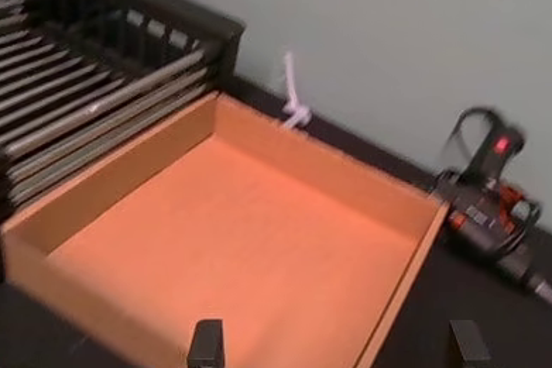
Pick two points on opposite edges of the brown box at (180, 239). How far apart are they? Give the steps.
Physical span ≈ 19.8 cm
Opposite edges: (68, 183), (383, 340)
Span in the image = √((383 − 68)² + (340 − 183)²) = 352 px
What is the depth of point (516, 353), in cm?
35.0
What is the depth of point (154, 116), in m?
0.382
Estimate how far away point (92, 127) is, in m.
0.326
